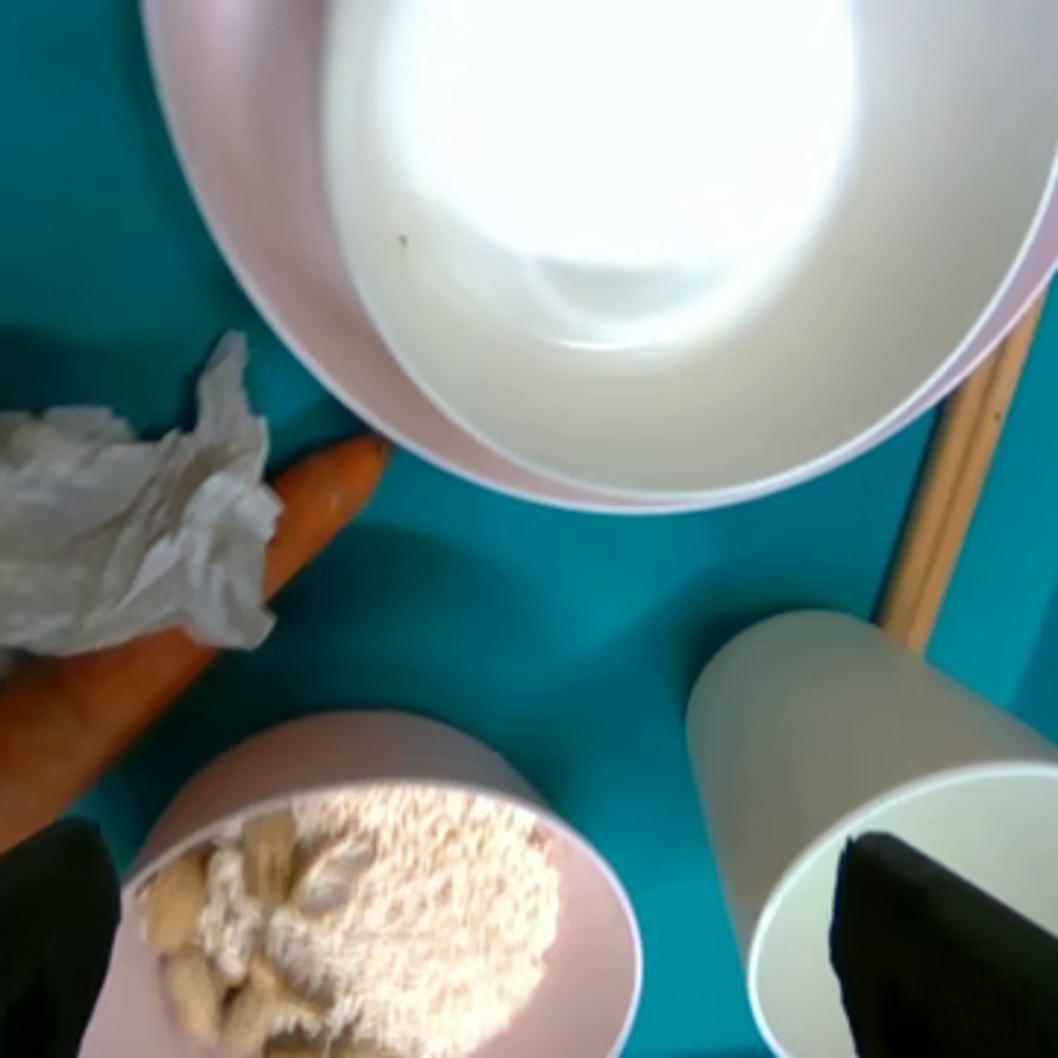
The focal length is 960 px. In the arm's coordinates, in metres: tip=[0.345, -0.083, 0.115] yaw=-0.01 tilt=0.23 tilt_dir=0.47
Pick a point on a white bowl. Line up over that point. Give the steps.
White bowl: at (674, 357)
Going straight down, the gripper lands at: (359, 501)
Gap right in the picture ~ 0.065 m
Gap up in the picture ~ 0.032 m
Picture right, in the arm's axes = (cos(yaw), sin(yaw)) = (cos(-0.01), sin(-0.01)) = (1.000, -0.010)
Picture up, in the arm's axes = (-sin(yaw), cos(yaw)) = (0.010, 1.000)
Move = gap right * picture right + gap up * picture up = 0.065 * (1.000, -0.010) + 0.032 * (0.010, 1.000) = (0.065, 0.031) m
Target = tip + move = (0.345, -0.083) + (0.065, 0.031) = (0.410, -0.052) m
Length of the move = sqrt(0.065**2 + 0.031**2) = 0.072 m
Lined up before moving (within 0.02 m)? 0.072 >= 0.02, so no
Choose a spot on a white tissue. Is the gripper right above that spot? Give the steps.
White tissue: at (36, 533)
Going straight down, the gripper lands at: (359, 501)
Gap right in the picture ~ -0.058 m
Gap up in the picture ~ 0.006 m, ignoring height (the point only appears below the landing spot because of the viewpoint)
Picture right, in the arm's axes = (cos(yaw), sin(yaw)) = (cos(-0.01), sin(-0.01)) = (1.000, -0.010)
Picture up, in the arm's axes = (-sin(yaw), cos(yaw)) = (0.010, 1.000)
Move = gap right * picture right + gap up * picture up = -0.058 * (1.000, -0.010) + 0.006 * (0.010, 1.000) = (-0.058, 0.007) m
Target = tip + move = (0.345, -0.083) + (-0.058, 0.007) = (0.287, -0.076) m
Length of the move = sqrt((-0.058)**2 + 0.007**2) = 0.058 m
Lined up (within 0.02 m)? 0.058 >= 0.02, so no
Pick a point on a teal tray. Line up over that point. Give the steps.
Teal tray: at (10, 277)
Going straight down, the gripper lands at: (359, 501)
Gap right in the picture ~ -0.063 m
Gap up in the picture ~ 0.047 m
Picture right, in the arm's axes = (cos(yaw), sin(yaw)) = (cos(-0.01), sin(-0.01)) = (1.000, -0.010)
Picture up, in the arm's axes = (-sin(yaw), cos(yaw)) = (0.010, 1.000)
Move = gap right * picture right + gap up * picture up = -0.063 * (1.000, -0.010) + 0.047 * (0.010, 1.000) = (-0.063, 0.048) m
Target = tip + move = (0.345, -0.083) + (-0.063, 0.048) = (0.282, -0.035) m
Length of the move = sqrt((-0.063)**2 + 0.048**2) = 0.079 m
Lined up before moving (within 0.02 m)? 0.079 >= 0.02, so no
